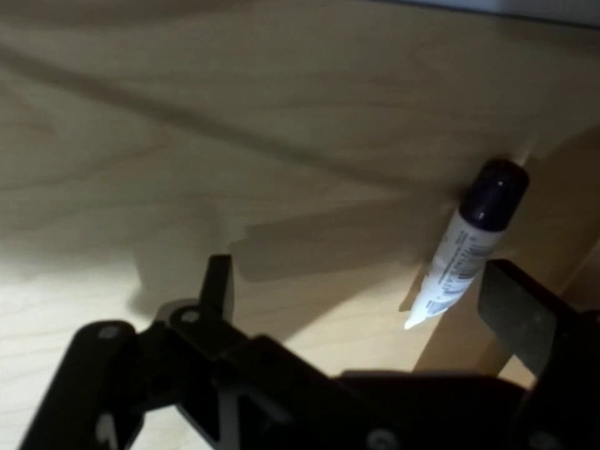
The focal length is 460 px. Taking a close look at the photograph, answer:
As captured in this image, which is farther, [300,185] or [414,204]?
[414,204]

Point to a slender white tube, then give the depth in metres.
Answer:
[457,262], 0.180 metres

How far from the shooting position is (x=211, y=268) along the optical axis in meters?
0.14

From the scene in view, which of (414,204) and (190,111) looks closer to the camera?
(190,111)

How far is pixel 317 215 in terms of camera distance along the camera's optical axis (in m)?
0.17

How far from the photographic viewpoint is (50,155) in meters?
0.12

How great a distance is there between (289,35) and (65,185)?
7.6cm

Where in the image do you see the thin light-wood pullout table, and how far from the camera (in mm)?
[57,157], 123 mm

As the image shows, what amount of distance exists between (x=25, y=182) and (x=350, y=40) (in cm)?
9.9

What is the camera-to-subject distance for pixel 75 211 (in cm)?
13.6

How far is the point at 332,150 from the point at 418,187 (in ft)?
0.13

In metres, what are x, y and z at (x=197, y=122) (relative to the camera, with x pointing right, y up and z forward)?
(-0.029, 0.029, 0.129)

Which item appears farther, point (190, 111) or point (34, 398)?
point (34, 398)

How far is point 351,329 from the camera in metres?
0.22

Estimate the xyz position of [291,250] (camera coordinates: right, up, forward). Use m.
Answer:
(-0.003, -0.010, 0.173)

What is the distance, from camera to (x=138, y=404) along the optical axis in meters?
0.11

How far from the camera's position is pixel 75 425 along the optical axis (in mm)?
77

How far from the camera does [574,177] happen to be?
19.5 cm

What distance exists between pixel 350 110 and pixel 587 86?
88 millimetres
